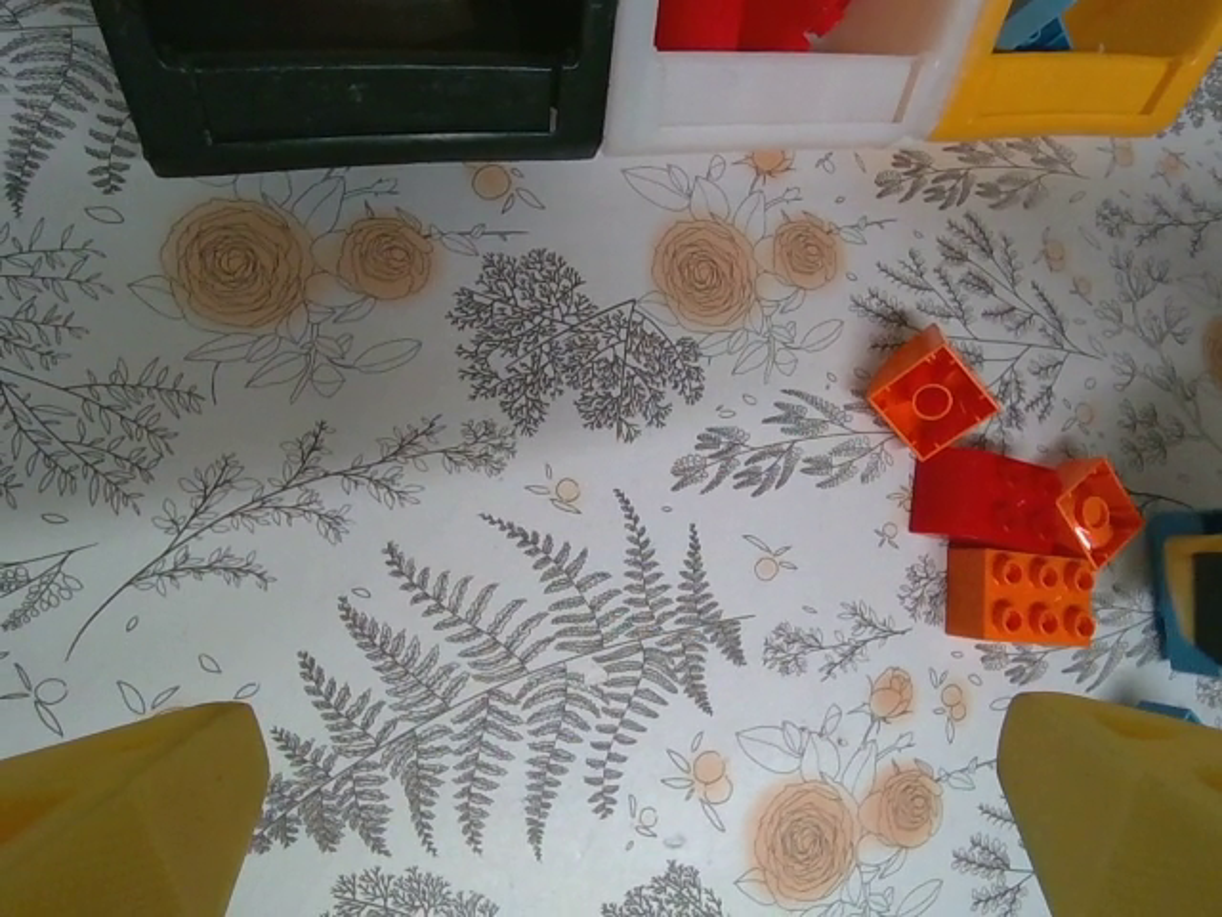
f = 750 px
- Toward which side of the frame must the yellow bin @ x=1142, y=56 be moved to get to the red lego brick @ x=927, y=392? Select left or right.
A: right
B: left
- B
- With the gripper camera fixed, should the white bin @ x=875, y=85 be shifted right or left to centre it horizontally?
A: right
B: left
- B
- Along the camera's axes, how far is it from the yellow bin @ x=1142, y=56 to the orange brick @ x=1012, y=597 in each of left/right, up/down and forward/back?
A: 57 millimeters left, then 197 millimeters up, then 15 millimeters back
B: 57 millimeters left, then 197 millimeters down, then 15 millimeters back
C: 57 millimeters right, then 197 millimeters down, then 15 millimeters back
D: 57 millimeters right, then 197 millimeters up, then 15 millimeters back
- B
